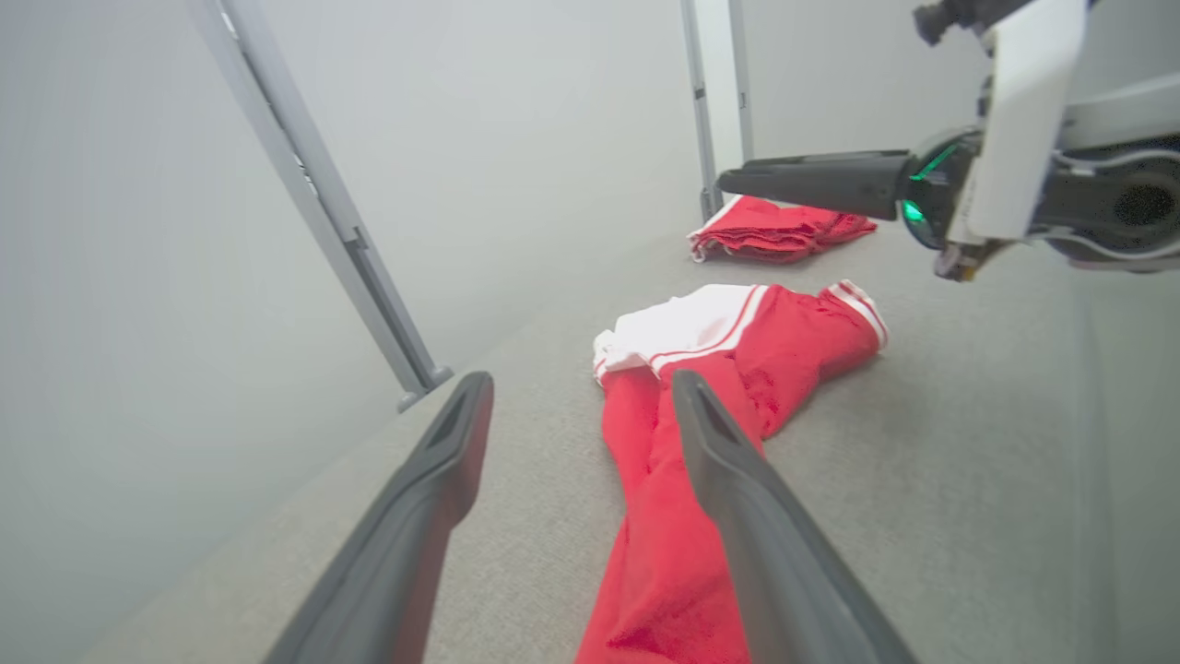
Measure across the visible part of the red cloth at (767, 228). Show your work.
True span ≈ 19.0 cm
Opposite edges: (702, 227), (872, 231)
Span in pixels = sqrt((872 - 702)^2 + (231 - 227)^2) = 170 px
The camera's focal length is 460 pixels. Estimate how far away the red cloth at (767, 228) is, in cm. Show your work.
Depth = focal length * true span / span in pixels = 460 * 19.0 / 170 = 51.4 cm
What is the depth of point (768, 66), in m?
1.072
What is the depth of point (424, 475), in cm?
7.7
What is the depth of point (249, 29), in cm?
52.4
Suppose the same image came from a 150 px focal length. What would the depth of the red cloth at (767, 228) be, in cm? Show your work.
Depth = focal length * true span / span in pixels = 150 * 19.0 / 170 = 16.8 cm
